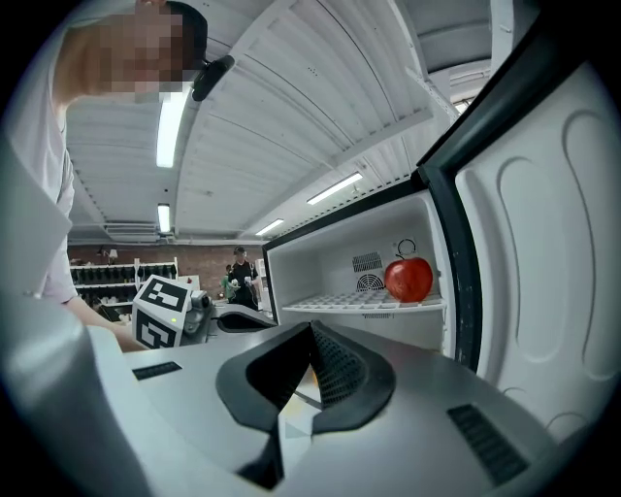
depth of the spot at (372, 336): 8.0 cm.
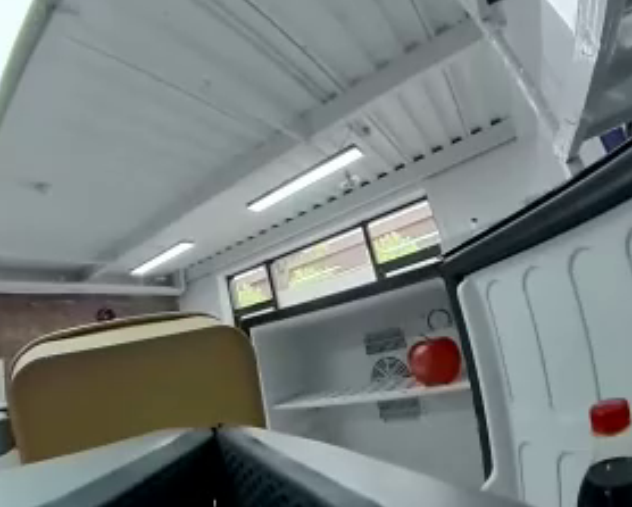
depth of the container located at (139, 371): 16.8 cm.
